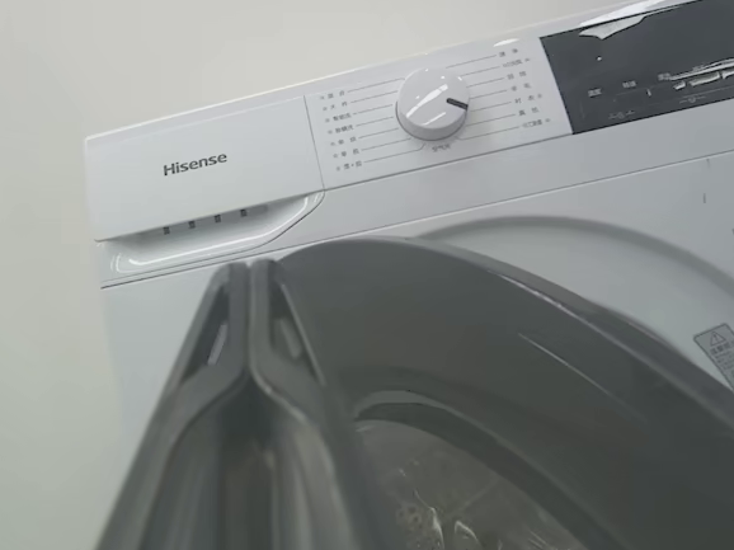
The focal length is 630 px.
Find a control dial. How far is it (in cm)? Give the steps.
Pixel: (432, 99)
Opposite edges: (416, 136), (449, 71)
Size in pixels = √((449 − 416)² + (136 − 71)²) = 73 px
Physical size ≈ 6.1 cm
Distance from the camera = focal length × physical size ÷ size in pixels = 630 × 6.1 ÷ 73 = 52.6 cm
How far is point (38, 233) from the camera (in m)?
1.188
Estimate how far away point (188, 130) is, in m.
0.538
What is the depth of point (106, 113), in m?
1.169
